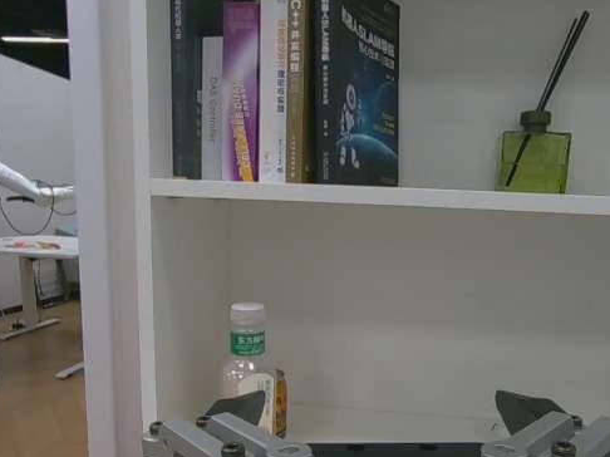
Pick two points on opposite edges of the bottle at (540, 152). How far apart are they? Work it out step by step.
Physical size ≈ 9.1 cm
Opposite edges: (501, 148), (569, 155)
Size in the image = sqrt((569 - 501)^2 + (155 - 148)^2) = 68 px
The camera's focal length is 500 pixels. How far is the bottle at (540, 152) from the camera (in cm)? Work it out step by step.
Distance from the camera = focal length * physical size / size in the image = 500 * 9.1 / 68 = 66.9 cm
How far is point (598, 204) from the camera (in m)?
0.450
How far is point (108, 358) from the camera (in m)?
0.837
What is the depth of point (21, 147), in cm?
434.6
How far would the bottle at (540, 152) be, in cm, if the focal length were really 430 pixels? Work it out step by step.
Distance from the camera = focal length * physical size / size in the image = 430 * 9.1 / 68 = 57.5 cm
